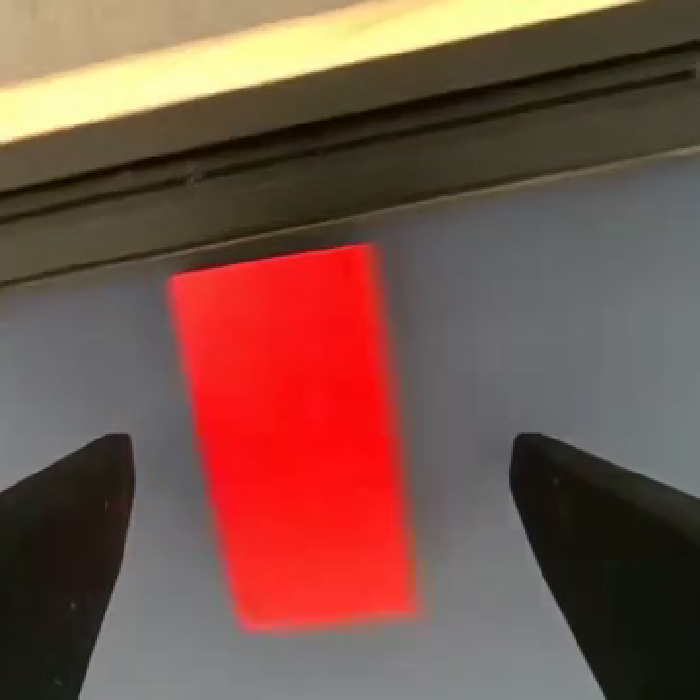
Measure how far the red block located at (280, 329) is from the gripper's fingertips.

3.1 cm

